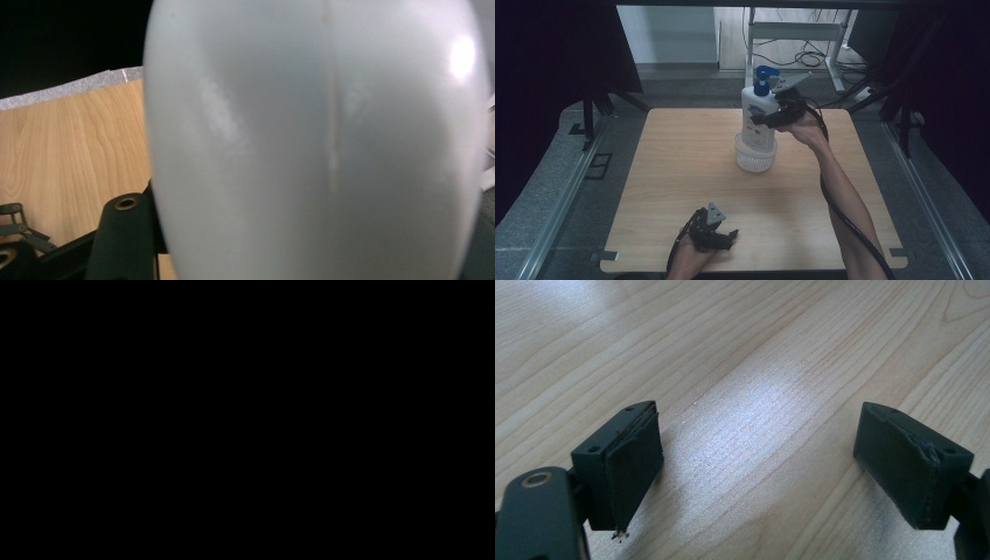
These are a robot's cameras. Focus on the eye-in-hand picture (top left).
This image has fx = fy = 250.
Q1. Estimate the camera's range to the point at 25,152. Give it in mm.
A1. 373 mm

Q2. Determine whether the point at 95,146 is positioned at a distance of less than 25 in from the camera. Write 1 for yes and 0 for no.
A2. 1

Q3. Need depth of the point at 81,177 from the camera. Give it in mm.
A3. 352 mm

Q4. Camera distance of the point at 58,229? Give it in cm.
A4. 30.7 cm

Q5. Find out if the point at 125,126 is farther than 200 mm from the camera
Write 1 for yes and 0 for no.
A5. 1

